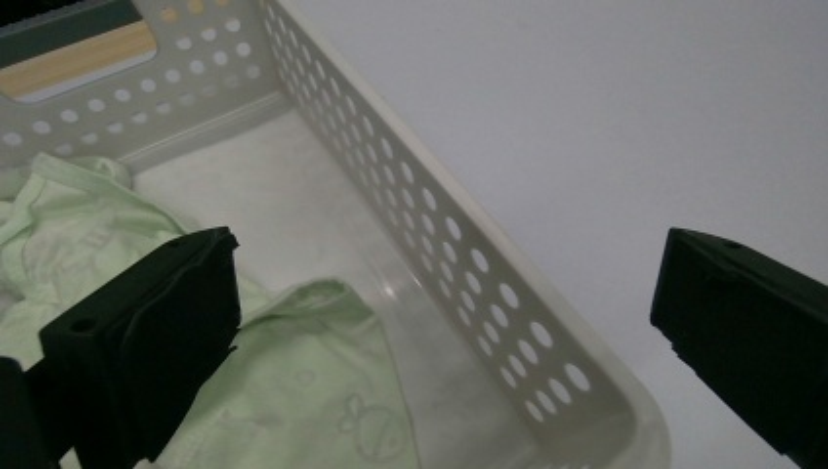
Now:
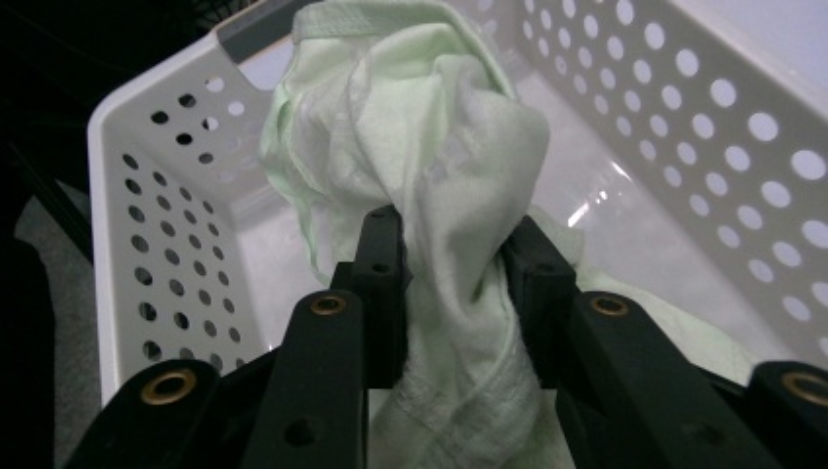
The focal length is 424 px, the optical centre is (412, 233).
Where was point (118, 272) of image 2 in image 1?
out of view
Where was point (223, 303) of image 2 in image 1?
out of view
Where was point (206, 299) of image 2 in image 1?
out of view
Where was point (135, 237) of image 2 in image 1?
out of view
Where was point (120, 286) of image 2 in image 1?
out of view
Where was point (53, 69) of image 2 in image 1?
out of view
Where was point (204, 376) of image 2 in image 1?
on the gripper
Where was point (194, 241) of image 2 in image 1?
out of view
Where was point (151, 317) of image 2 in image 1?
out of view
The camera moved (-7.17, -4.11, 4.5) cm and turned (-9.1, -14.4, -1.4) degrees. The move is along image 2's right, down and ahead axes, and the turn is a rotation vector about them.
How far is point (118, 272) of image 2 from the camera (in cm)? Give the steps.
Match in image 1: out of view, so can't triangulate
Depth: about 14.8 cm
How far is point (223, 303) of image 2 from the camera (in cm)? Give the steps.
Match in image 1: out of view, so can't triangulate
Depth: about 19.9 cm
